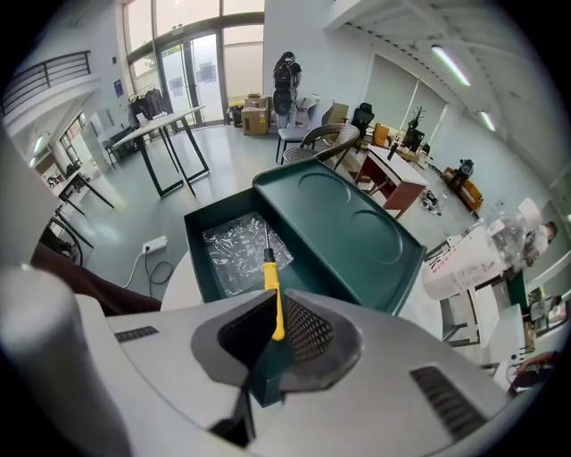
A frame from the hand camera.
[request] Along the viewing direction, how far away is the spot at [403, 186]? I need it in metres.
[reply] 0.887m.
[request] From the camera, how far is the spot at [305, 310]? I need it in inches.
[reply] 3.0in.
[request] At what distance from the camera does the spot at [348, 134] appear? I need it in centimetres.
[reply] 81.5cm.
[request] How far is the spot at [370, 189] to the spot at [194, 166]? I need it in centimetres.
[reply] 250.1cm.
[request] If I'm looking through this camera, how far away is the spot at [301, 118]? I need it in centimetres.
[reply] 239.1cm.
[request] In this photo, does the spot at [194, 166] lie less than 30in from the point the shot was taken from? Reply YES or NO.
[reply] NO.
